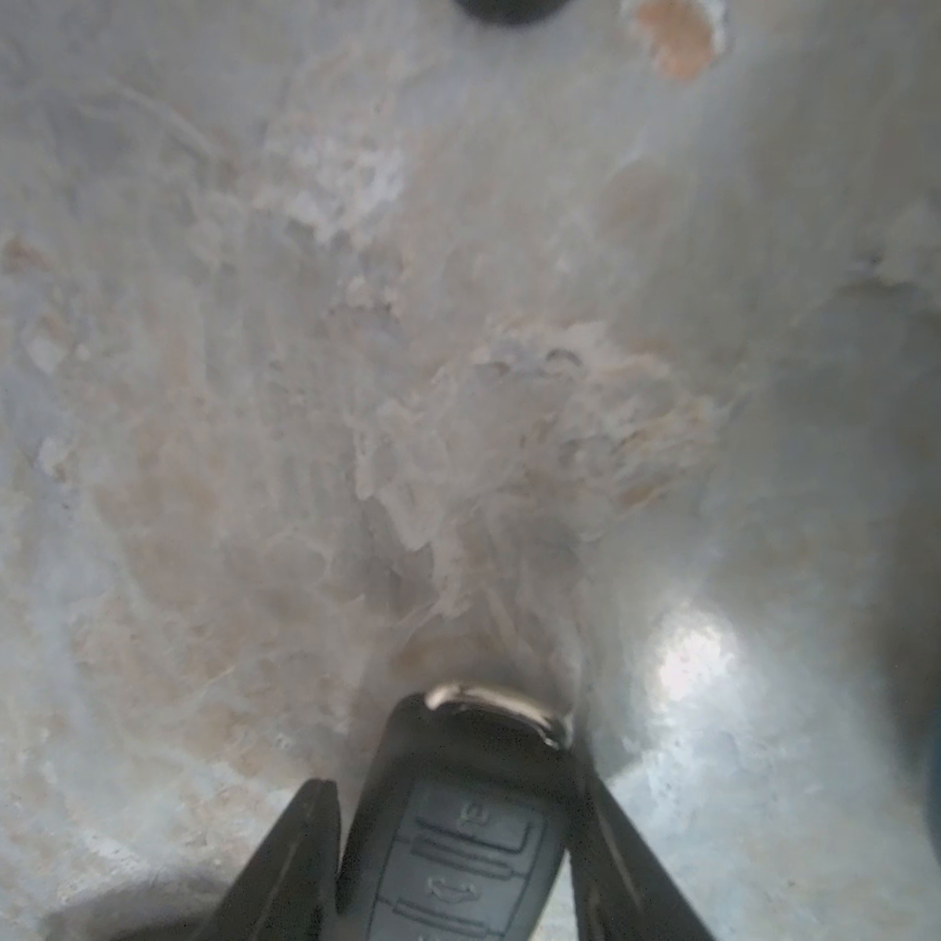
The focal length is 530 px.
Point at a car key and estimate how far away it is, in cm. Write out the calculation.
Position in the image: (459, 834)
Opposite edges: (361, 801), (565, 849)
Size in pixels = √((565 − 361)² + (849 − 801)²) = 210 px
True size ≈ 3.3 cm
Depth = focal length × true size ÷ size in pixels = 530 × 3.3 ÷ 210 = 8.3 cm
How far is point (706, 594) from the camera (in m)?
0.083
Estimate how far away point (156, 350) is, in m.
0.083
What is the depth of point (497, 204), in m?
0.069
